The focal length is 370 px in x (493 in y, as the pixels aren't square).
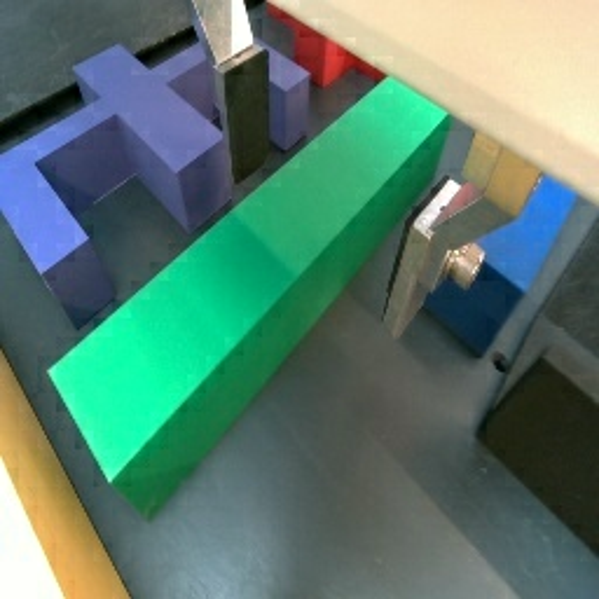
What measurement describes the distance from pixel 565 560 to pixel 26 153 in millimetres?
255

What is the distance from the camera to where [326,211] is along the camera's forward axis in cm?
14.9

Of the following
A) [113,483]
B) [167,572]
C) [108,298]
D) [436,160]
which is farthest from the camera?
[436,160]

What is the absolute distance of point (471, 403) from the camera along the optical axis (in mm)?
153

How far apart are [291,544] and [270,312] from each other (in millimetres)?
61

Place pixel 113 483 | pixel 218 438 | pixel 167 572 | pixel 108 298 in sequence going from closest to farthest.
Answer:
pixel 113 483 → pixel 167 572 → pixel 218 438 → pixel 108 298

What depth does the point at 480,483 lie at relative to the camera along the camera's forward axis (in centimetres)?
13.8

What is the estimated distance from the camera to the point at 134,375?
11.3 centimetres

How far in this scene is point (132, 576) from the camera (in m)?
0.121

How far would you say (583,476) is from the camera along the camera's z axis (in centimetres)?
11.6

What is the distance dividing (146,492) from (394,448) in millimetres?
91

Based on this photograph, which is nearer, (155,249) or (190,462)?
(190,462)

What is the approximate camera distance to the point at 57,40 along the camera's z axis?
228 mm

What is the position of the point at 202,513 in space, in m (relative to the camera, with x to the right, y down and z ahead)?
(-0.032, 0.057, 0.131)

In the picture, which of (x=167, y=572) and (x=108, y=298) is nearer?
(x=167, y=572)

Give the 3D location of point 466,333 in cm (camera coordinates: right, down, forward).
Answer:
(7.7, 1.0, 16.1)

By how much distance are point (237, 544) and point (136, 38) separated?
0.838 ft

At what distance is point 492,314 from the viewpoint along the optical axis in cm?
14.7

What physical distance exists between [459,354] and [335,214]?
74 millimetres

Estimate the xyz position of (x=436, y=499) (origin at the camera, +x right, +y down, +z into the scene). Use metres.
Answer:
(0.053, 0.055, 0.135)

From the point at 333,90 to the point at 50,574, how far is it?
25.1cm

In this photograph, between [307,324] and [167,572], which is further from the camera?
[307,324]

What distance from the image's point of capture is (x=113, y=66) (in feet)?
0.680
